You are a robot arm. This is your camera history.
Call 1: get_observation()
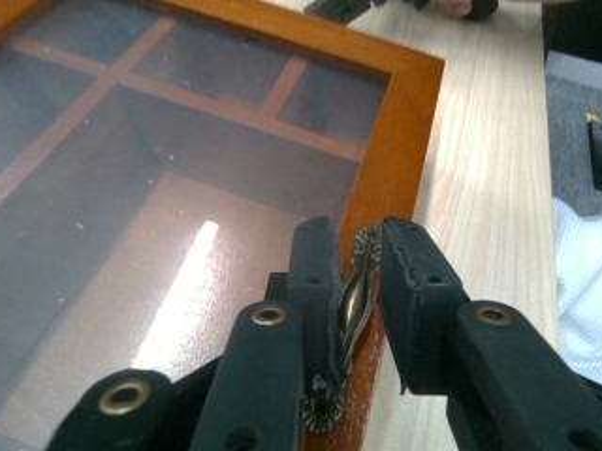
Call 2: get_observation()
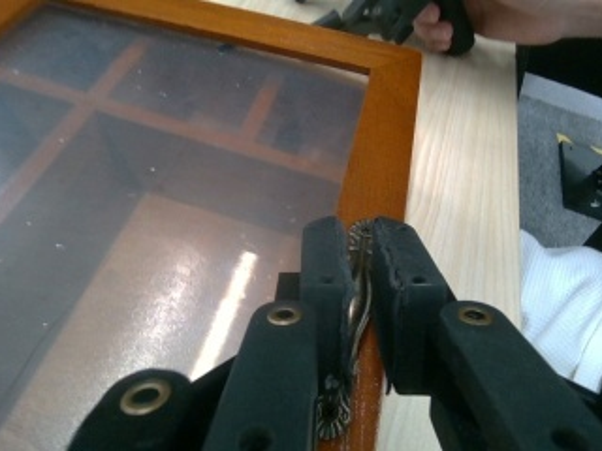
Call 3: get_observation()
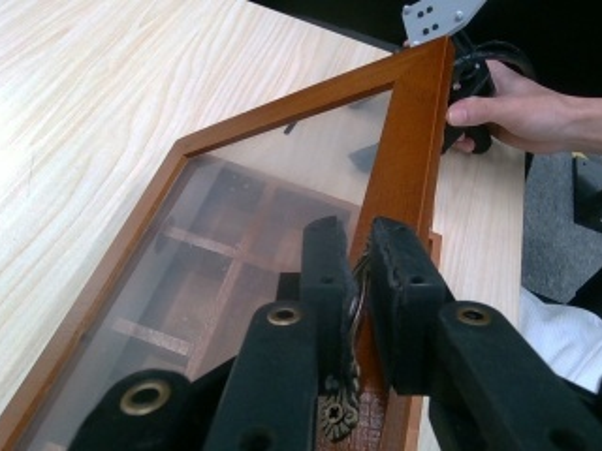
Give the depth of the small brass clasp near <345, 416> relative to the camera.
approx. 3.3 in
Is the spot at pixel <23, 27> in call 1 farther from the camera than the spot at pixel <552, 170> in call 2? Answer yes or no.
no
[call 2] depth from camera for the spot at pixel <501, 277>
approx. 8.8 in
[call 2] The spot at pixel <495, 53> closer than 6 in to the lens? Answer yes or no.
no
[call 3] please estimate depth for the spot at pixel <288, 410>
approx. 2.1 in
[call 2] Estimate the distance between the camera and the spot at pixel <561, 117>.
approx. 59.6 in
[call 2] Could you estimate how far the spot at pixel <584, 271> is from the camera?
approx. 10.4 in
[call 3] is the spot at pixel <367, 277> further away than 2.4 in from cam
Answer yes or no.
yes
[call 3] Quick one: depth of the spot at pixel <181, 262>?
approx. 9.6 in
